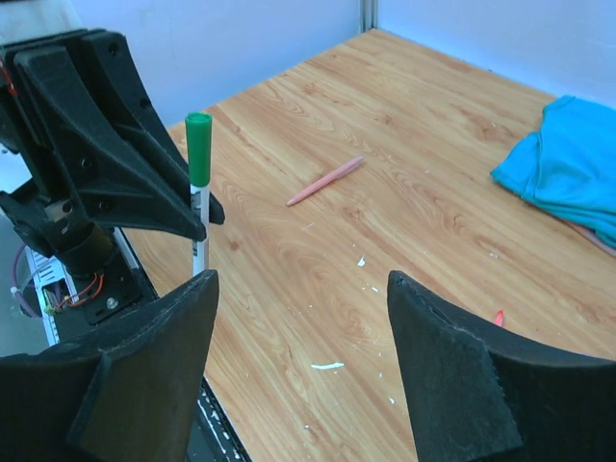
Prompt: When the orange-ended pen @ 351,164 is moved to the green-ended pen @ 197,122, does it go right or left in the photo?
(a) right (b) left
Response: (b)

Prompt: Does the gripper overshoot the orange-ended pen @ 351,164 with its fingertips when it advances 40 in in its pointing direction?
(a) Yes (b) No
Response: (a)

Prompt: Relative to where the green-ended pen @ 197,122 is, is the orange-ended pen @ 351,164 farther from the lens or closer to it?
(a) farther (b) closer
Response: (a)

